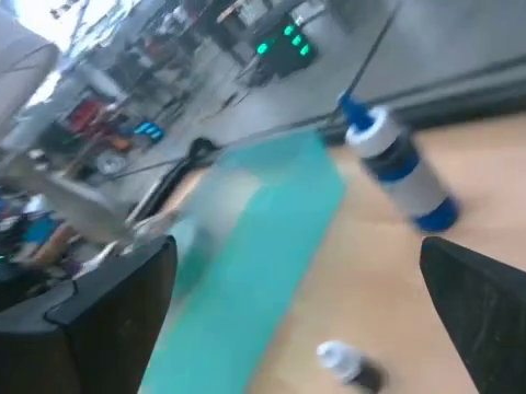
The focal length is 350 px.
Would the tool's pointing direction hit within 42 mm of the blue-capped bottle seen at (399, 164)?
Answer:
No.
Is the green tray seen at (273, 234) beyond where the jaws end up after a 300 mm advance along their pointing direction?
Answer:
No.
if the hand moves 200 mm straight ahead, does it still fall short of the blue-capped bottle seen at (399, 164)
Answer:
No.
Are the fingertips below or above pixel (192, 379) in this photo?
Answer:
Above.
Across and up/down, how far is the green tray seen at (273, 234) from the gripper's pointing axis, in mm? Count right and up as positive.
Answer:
-8, -79
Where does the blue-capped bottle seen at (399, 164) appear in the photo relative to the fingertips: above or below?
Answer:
Above.
